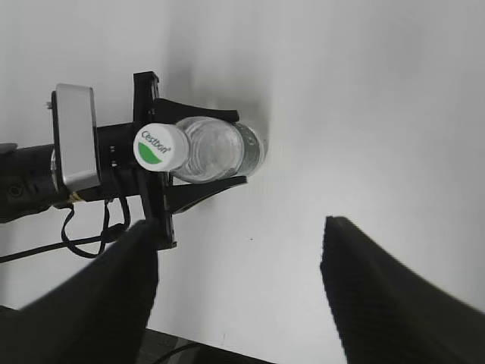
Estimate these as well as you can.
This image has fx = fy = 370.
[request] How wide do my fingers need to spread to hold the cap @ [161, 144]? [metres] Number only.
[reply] 0.036
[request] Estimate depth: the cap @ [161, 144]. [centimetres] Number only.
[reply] 24.3
